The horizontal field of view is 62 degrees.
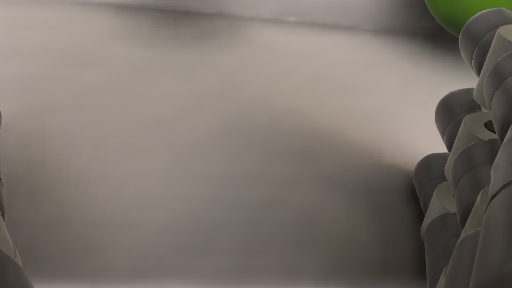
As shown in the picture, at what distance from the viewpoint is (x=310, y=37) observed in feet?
1.100

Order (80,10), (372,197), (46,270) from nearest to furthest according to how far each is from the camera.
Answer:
(46,270), (372,197), (80,10)

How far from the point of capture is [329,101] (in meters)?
0.250

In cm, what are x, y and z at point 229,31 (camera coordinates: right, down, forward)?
(-2.0, -8.5, 32.3)

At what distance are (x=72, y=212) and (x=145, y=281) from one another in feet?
0.133

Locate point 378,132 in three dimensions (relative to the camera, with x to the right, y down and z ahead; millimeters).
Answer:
(65, -6, 228)

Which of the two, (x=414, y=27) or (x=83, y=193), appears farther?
(x=414, y=27)

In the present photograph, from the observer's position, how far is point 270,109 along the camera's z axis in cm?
23.3

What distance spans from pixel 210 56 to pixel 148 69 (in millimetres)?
45

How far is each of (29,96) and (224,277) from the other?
143mm

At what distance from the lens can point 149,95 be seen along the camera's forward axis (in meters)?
0.229

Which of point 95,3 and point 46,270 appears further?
point 95,3

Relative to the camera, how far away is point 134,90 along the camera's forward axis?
231mm

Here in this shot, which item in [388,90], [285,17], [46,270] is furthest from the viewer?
[285,17]

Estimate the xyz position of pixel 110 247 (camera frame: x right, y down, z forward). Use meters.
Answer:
(-0.049, 0.035, 0.143)

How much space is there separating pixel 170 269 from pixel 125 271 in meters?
0.014

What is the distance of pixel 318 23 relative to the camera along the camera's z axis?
36.3 centimetres

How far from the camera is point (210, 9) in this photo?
35.1cm

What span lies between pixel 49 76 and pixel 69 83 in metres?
0.014

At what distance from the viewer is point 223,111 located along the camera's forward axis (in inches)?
8.87

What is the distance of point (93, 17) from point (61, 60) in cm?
7.6

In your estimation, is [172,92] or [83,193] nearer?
[83,193]

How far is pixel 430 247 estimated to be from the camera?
0.145 metres
